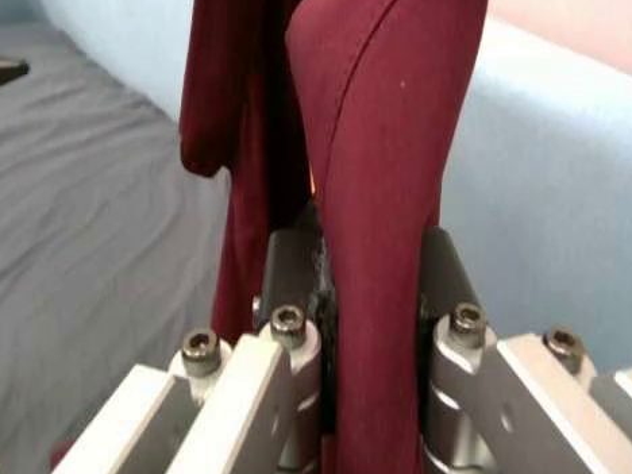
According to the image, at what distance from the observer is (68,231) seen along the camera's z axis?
30.98 inches

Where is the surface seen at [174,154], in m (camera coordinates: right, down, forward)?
(-0.315, -0.138, 0.970)

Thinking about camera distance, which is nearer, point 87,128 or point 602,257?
point 602,257

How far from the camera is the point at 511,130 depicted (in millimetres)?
612

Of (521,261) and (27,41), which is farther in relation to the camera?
(27,41)

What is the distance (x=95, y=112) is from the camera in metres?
1.02

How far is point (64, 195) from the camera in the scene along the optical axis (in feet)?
2.75

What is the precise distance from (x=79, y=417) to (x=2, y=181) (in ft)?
1.48

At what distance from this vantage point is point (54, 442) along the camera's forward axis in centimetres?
60.2

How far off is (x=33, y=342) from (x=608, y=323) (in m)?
0.85

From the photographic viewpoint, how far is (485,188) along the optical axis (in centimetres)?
66.5

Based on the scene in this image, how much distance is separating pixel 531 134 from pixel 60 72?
109.9 centimetres

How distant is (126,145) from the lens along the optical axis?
96.3 cm

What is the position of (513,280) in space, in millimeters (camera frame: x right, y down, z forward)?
(309, 50, 691)

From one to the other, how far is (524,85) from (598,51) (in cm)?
11.8

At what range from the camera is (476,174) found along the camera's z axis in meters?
0.67
